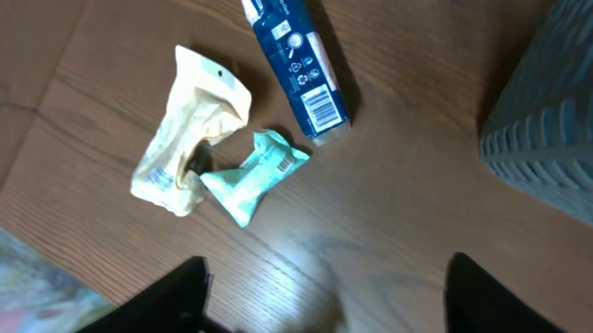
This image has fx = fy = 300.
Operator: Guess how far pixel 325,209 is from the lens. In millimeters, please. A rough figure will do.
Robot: 400
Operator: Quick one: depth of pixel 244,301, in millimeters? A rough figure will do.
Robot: 415
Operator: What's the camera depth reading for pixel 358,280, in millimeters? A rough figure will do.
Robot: 389
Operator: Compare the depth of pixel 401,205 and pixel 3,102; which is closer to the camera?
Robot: pixel 401,205
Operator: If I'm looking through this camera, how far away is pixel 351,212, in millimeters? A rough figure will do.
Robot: 394
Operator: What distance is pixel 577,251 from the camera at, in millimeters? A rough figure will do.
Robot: 346
